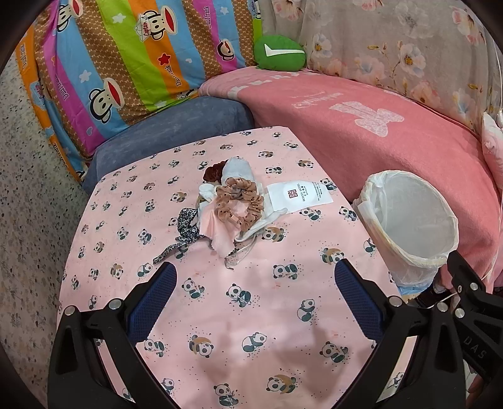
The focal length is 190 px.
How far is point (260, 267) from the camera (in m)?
0.27
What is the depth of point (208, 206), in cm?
27.0
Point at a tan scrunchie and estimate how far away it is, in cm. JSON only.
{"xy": [238, 189], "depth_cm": 27.9}
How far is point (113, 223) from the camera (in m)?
0.36
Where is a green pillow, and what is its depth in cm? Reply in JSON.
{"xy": [278, 53], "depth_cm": 95.4}
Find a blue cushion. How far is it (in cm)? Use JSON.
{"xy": [200, 118], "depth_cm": 72.6}
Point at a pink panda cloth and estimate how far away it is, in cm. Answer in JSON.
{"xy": [266, 333], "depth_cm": 20.6}
